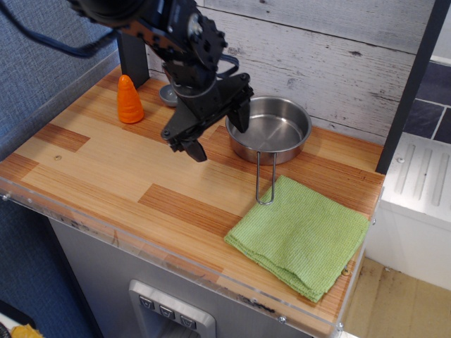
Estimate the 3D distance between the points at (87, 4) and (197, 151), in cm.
21.8
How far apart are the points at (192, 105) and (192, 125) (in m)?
0.024
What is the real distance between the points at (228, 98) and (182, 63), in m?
0.083
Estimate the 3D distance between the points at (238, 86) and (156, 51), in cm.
10.0
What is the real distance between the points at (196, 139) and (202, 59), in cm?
10.7
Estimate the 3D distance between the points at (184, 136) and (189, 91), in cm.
6.3
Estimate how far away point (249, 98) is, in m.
0.422
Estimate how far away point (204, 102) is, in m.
0.387
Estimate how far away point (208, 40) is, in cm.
32.8
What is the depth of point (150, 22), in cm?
26.3
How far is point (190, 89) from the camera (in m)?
0.364
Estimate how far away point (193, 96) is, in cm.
36.2
